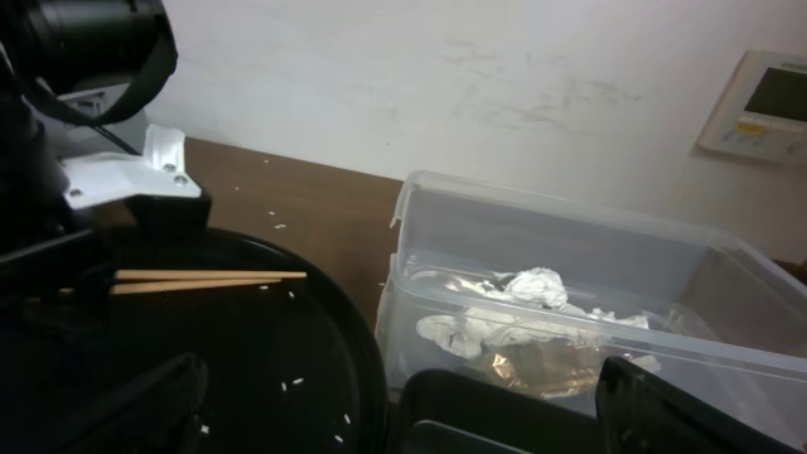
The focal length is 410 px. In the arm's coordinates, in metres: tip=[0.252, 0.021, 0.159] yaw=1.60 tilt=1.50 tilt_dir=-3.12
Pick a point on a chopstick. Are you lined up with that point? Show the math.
Chopstick: at (127, 275)
Where the gripper would land if lowered straight down: below the image
Offset right in the image ≈ -0.208 m
Offset up in the image ≈ 0.211 m
Image right, in the arm's axes = (cos(yaw), sin(yaw)) = (cos(1.60), sin(1.60)) = (-0.029, 1.000)
Image up, in the arm's axes = (-sin(yaw), cos(yaw)) = (-1.000, -0.029)
Move = offset right × image right + offset up × image up = -0.208 × (-0.029, 1.000) + 0.211 × (-1.000, -0.029) = (-0.205, -0.214) m
New position = tip + move = (0.252, 0.021) + (-0.205, -0.214) = (0.047, -0.193) m
Length of the move = √((-0.205)² + (-0.214)²) = 0.296 m
Lined up (within 0.02 m)? 0.296 ≥ 0.02, so no
